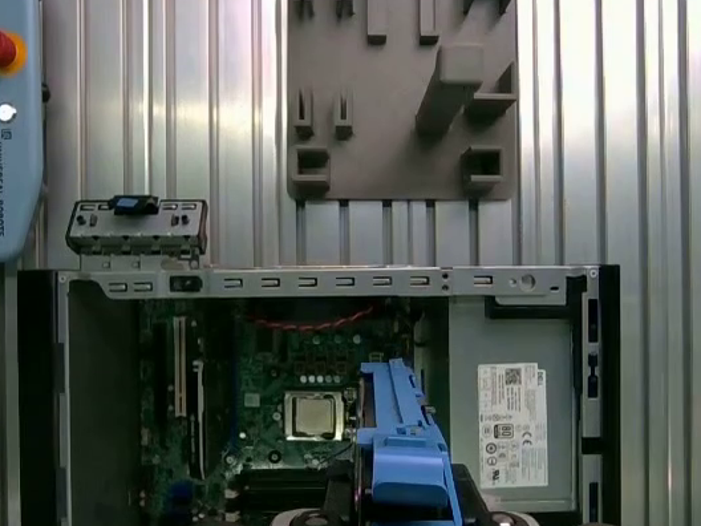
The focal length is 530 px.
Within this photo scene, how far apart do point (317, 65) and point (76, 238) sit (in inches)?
10.05

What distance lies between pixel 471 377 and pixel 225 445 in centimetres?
23.1

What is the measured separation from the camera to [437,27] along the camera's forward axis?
47.5 cm

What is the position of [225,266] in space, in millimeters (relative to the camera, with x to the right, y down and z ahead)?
(-115, 3, 489)

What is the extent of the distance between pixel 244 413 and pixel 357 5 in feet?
1.24

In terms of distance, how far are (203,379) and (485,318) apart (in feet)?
0.70

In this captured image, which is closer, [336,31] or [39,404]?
[39,404]

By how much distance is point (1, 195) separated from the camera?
0.45 m

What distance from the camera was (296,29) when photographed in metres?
0.48

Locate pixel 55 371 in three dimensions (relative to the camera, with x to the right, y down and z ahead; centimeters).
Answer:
(-17.6, 6.5, 31.6)

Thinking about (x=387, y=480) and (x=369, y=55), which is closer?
(x=387, y=480)

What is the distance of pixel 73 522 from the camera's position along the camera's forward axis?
319 millimetres

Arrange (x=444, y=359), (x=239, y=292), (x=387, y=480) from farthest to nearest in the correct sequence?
(x=444, y=359)
(x=239, y=292)
(x=387, y=480)

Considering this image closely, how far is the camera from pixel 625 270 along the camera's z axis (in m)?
0.48

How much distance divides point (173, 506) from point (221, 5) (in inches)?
17.84

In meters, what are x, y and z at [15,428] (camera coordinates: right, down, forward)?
(-0.308, 0.152, 0.486)

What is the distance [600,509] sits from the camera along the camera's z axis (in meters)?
0.31

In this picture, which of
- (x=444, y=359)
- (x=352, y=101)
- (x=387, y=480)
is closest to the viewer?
(x=387, y=480)

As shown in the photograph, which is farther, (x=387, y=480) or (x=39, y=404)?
(x=39, y=404)

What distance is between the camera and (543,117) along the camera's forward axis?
19.03 inches

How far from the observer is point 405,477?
0.12 meters

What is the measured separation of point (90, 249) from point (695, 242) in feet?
1.68

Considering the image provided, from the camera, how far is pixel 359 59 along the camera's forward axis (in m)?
0.48
